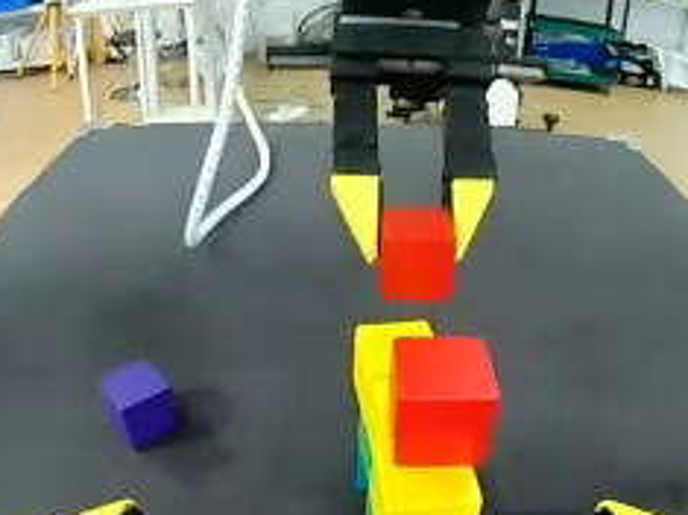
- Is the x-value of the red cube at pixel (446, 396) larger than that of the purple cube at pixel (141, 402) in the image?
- Yes.
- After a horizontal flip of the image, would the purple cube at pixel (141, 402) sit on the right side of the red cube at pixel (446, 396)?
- Yes.
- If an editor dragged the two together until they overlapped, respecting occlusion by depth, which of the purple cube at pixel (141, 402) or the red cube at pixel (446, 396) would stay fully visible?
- The red cube.
